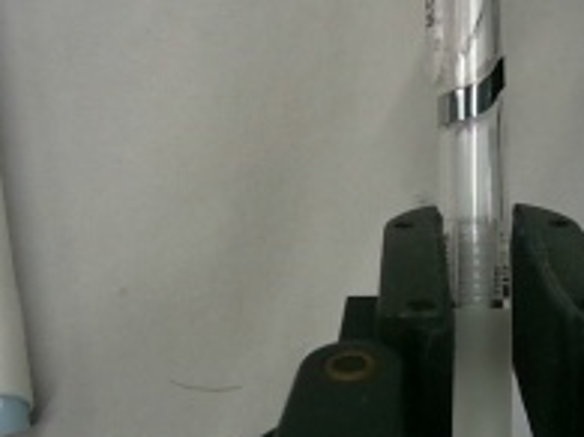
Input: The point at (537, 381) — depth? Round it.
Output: The estimated depth of the point at (537, 381) from the camera is 8 centimeters.
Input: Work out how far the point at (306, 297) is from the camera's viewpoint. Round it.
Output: Measured from the camera, the point at (306, 297) is 15 centimeters away.
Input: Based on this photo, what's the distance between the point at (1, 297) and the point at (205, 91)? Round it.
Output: The vector from the point at (1, 297) to the point at (205, 91) has a length of 6 centimeters.
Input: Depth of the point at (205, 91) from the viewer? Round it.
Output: In camera coordinates, the point at (205, 91) has a depth of 16 centimeters.
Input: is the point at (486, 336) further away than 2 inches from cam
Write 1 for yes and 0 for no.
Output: 1
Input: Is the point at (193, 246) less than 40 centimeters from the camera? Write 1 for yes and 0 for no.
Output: 1
